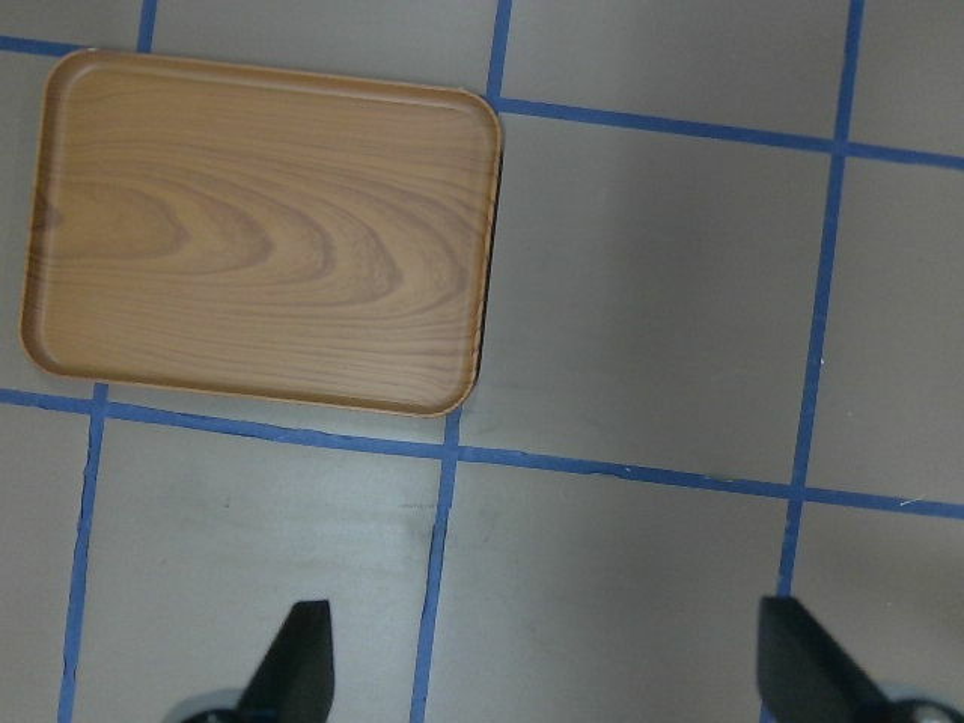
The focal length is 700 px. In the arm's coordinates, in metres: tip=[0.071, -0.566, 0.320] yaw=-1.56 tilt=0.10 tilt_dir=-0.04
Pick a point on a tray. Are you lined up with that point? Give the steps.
Tray: pixel (259, 232)
Spot straight below the gripper: (502, 445)
Offset right in the image ~ -0.164 m
Offset up in the image ~ 0.149 m
Image right, in the arm's axes = (cos(yaw), sin(yaw)) = (cos(-1.56), sin(-1.56)) = (0.011, -1.000)
Image up, in the arm's axes = (-sin(yaw), cos(yaw)) = (1.000, 0.011)
Move = offset right * image right + offset up * image up = -0.164 * (0.011, -1.000) + 0.149 * (1.000, 0.011) = (0.147, 0.166) m
Target = tip + move = (0.071, -0.566) + (0.147, 0.166) = (0.218, -0.400) m
Length of the move = sqrt(0.147**2 + 0.166**2) = 0.222 m
Lined up (within 0.02 m)? 0.222 >= 0.02, so no
